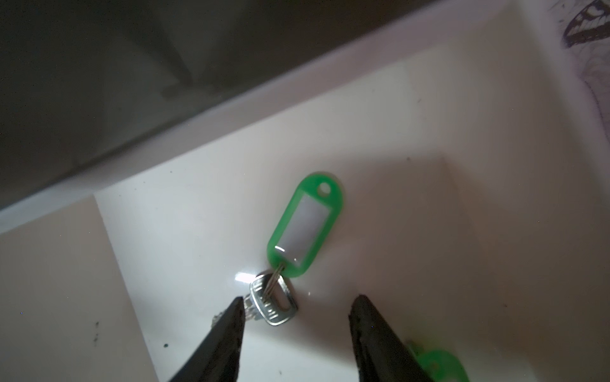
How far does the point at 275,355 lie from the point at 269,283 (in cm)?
3.8

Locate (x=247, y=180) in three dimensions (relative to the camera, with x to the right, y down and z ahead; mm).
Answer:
(-27, -4, 109)

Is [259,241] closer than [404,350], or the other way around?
[404,350]

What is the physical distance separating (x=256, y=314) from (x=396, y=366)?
0.234 feet

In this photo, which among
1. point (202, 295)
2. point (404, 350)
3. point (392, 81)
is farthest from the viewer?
point (202, 295)

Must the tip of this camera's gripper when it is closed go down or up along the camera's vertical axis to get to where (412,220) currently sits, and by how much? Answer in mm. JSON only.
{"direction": "up", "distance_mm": 37}

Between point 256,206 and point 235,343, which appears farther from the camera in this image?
point 256,206

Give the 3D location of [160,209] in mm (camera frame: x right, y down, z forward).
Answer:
(-76, 11, 118)

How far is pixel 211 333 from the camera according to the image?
0.073m

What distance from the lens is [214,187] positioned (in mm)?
112

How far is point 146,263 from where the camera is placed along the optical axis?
12.0cm

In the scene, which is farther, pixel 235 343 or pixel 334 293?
pixel 334 293

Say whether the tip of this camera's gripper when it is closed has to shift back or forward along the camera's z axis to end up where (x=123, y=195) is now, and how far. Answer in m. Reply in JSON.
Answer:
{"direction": "forward", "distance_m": 0.026}

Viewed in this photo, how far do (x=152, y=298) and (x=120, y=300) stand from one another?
0.017 m

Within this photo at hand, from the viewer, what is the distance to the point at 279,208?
0.352ft

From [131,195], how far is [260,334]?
0.100 metres

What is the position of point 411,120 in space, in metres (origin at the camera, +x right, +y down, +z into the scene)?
(0.050, -0.028, 0.095)

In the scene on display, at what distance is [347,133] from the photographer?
101mm

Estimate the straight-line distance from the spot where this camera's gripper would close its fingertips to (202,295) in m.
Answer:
0.057

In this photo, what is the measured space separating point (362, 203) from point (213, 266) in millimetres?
83

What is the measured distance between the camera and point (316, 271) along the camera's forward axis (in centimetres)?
10.8

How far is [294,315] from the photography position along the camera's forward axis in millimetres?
109

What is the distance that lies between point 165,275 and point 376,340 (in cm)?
11.1

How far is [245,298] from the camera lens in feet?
0.365

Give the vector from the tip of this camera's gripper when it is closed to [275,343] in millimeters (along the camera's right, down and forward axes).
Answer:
(-13, 25, 17)

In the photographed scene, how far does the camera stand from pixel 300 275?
0.107 metres

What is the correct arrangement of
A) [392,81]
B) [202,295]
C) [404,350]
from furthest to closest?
[202,295] > [392,81] > [404,350]
